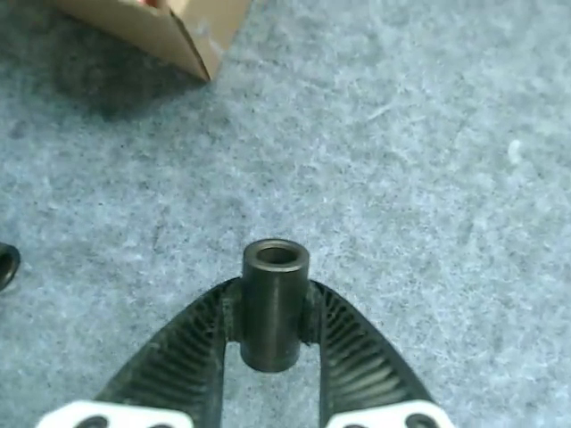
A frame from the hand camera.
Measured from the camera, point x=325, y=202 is 15.2cm away.
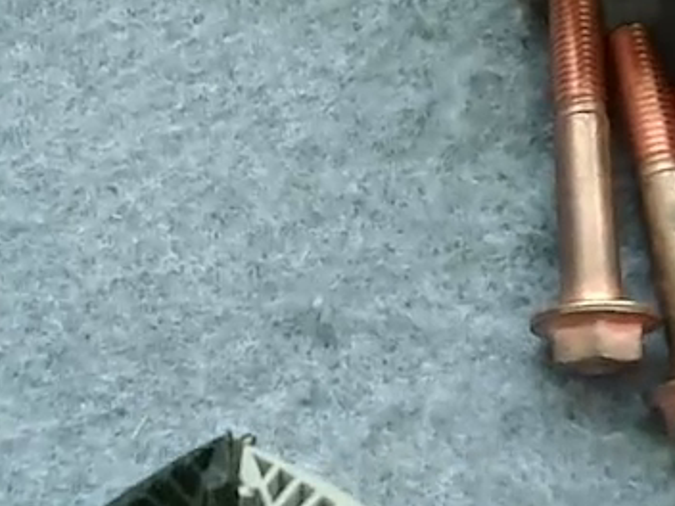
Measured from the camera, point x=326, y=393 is 15.9cm away.
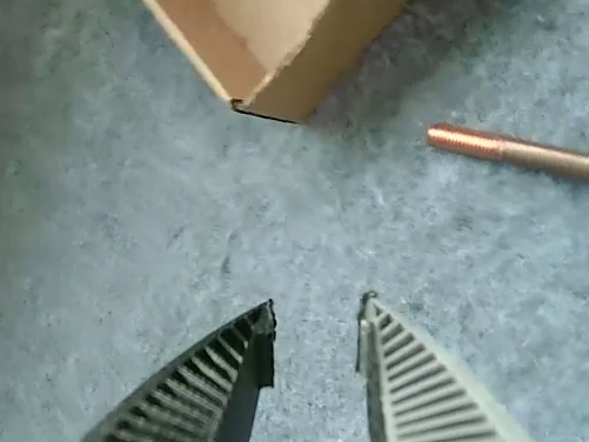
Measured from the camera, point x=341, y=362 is 23.4cm away.
